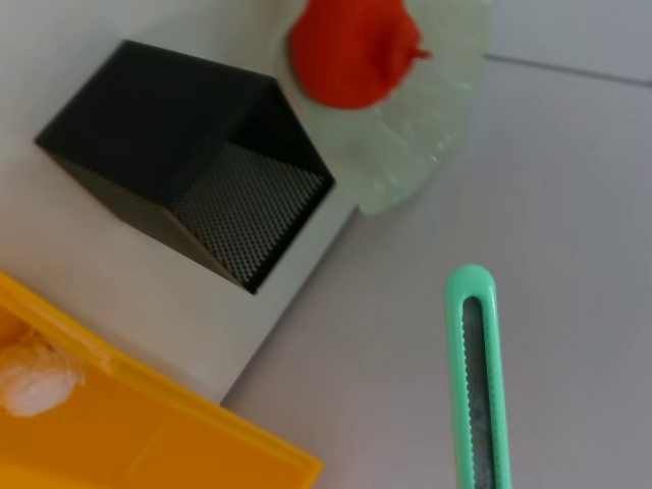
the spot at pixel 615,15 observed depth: 52 cm
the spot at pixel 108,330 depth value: 37 cm
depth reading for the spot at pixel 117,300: 37 cm
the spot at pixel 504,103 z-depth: 52 cm
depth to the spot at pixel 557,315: 41 cm
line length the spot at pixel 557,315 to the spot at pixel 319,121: 21 cm
